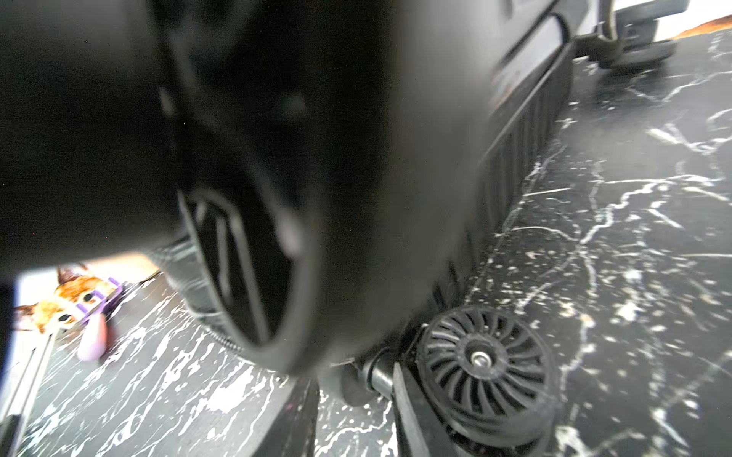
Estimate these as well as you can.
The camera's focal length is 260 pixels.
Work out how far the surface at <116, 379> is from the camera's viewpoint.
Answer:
28.5 cm.
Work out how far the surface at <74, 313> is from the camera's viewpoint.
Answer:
46.5 cm.
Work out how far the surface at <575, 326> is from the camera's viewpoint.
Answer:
13.4 cm.
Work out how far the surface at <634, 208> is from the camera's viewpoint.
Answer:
16.0 cm.
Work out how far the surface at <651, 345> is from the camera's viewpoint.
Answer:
11.7 cm.
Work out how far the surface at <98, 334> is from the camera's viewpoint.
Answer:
34.9 cm.
